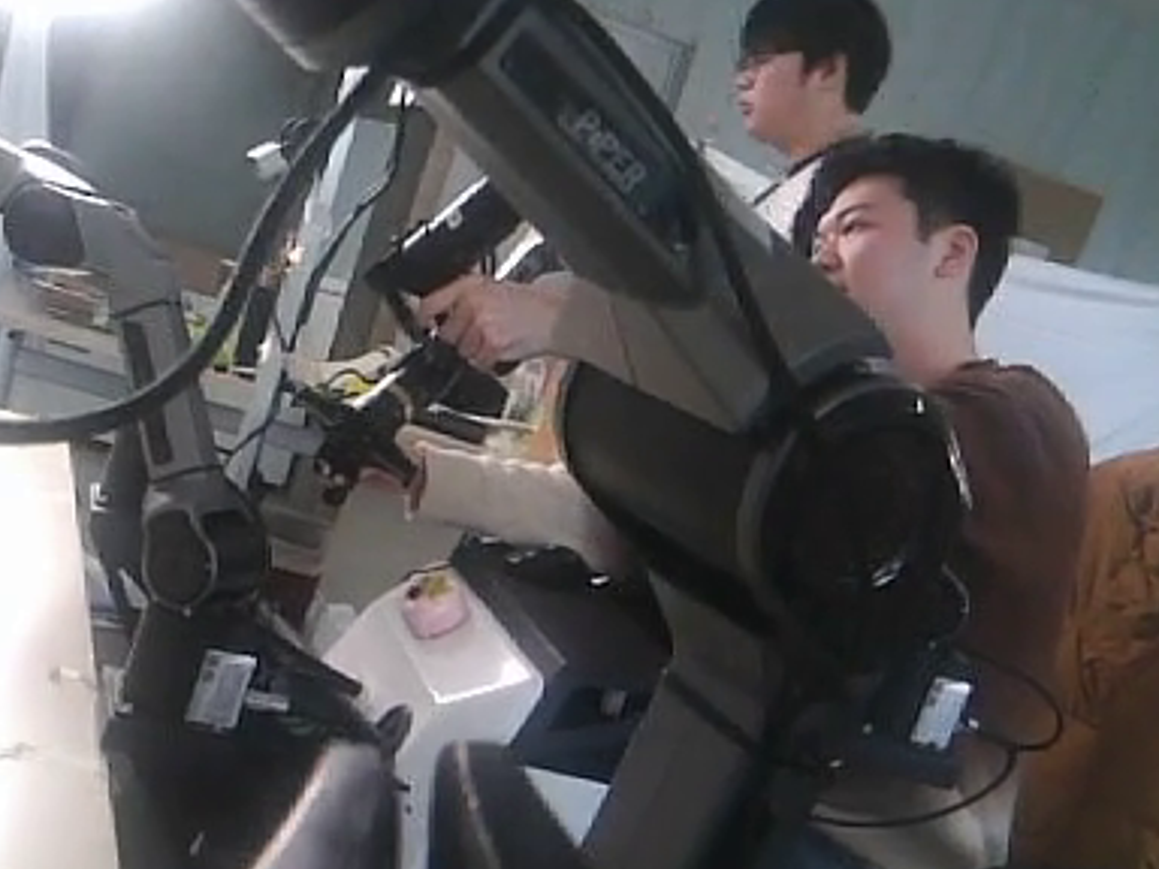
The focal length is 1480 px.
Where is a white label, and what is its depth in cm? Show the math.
Location: (224, 677)
Edge pixels: (209, 730), (233, 652)
Apparent size = √((233 - 209)² + (730 - 652)²) = 82 px
True size ≈ 5.3 cm
Distance from the camera = focal length × true size / apparent size = 1480 × 5.3 / 82 = 95.7 cm
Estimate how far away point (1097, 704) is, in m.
1.035
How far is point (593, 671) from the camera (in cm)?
97.4
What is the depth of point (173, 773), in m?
0.932
